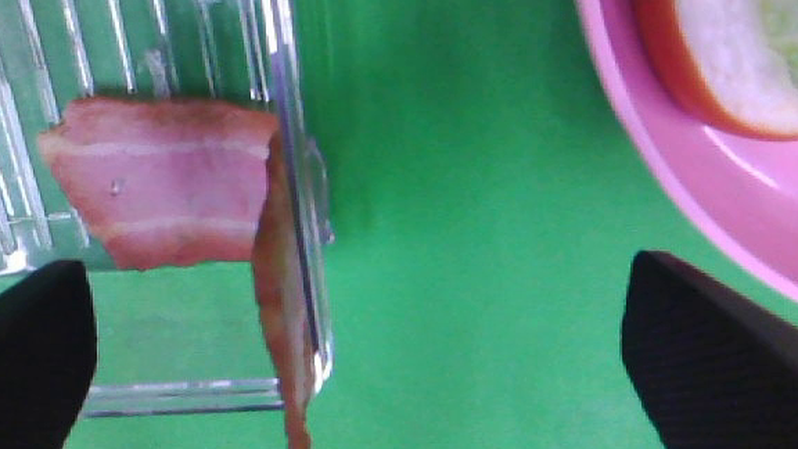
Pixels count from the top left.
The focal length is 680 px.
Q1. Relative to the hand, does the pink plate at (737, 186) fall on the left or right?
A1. right

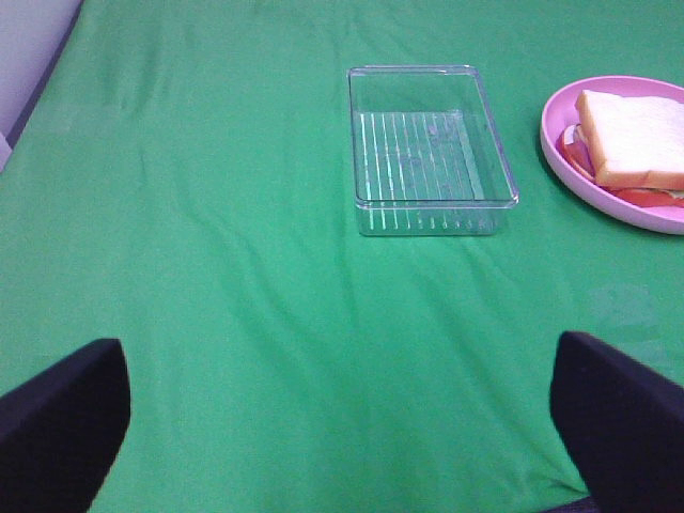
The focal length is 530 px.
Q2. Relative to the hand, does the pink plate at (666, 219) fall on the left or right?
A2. right

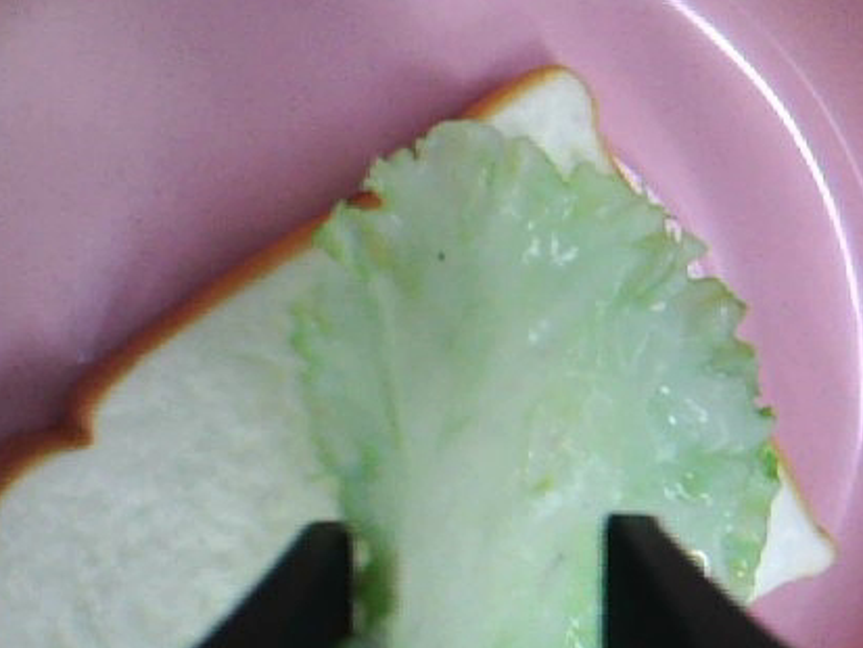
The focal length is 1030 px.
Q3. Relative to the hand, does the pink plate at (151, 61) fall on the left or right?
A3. left

